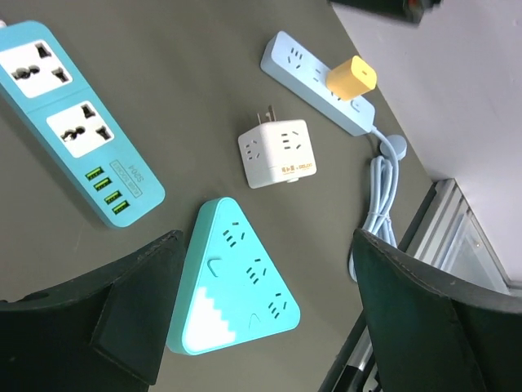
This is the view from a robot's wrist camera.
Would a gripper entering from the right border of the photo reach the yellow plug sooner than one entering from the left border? Yes
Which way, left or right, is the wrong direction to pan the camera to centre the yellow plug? Left
